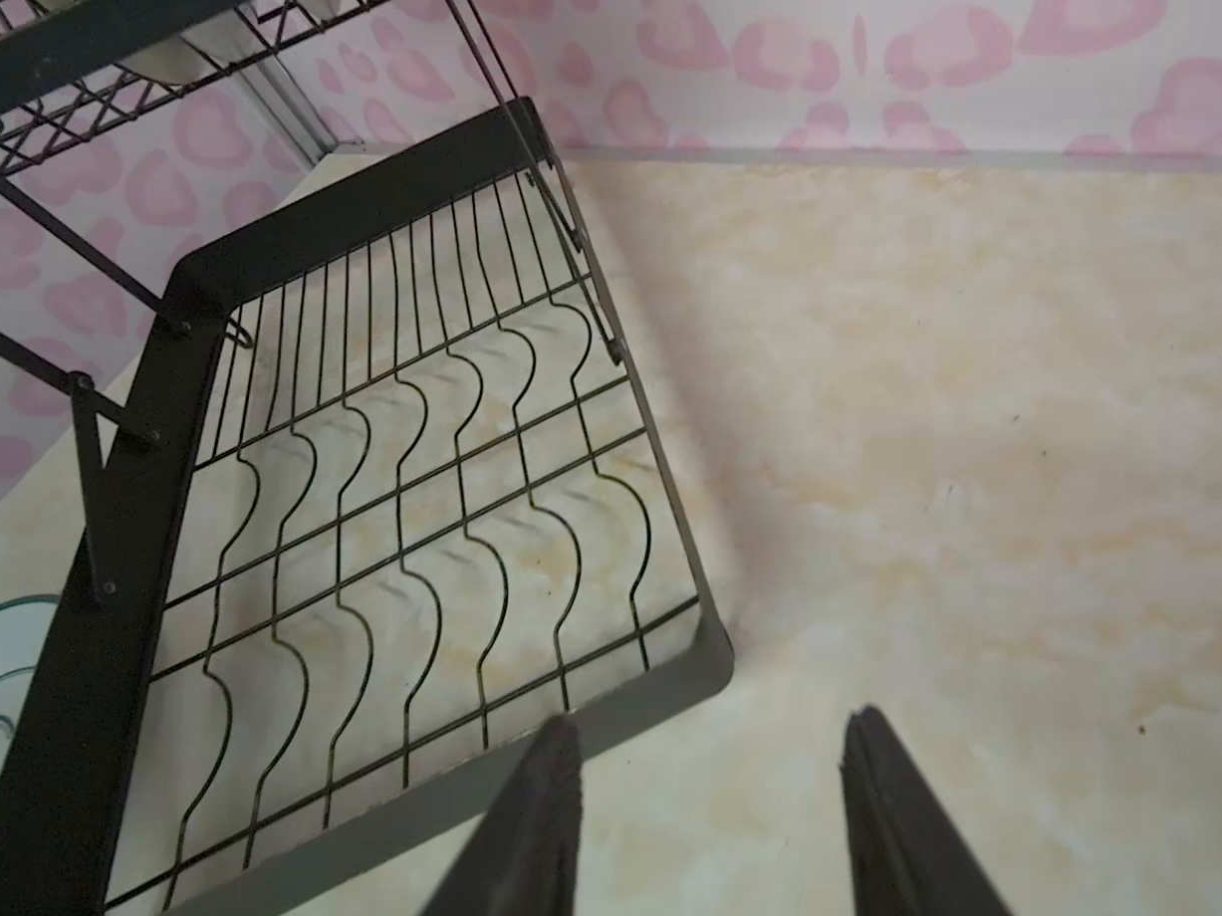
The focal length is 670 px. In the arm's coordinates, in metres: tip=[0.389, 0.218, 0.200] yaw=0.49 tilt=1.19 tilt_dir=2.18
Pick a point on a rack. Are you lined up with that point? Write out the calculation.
Rack: pixel (388, 559)
Spot straight below the gripper: (847, 884)
Error right in the picture ~ -0.209 m
Error up in the picture ~ 0.129 m
Picture right, in the arm's axes = (cos(yaw), sin(yaw)) = (cos(0.49), sin(0.49)) = (0.882, 0.471)
Picture up, in the arm's axes = (-sin(yaw), cos(yaw)) = (-0.471, 0.882)
Move = error right * picture right + error up * picture up = -0.209 * (0.882, 0.471) + 0.129 * (-0.471, 0.882) = (-0.245, 0.015) m
Goal = tip + move = (0.389, 0.218) + (-0.245, 0.015) = (0.144, 0.233) m
Length of the move = sqrt((-0.245)**2 + 0.015**2) = 0.245 m
Lined up (within 0.02 m)? 0.245 >= 0.02, so no
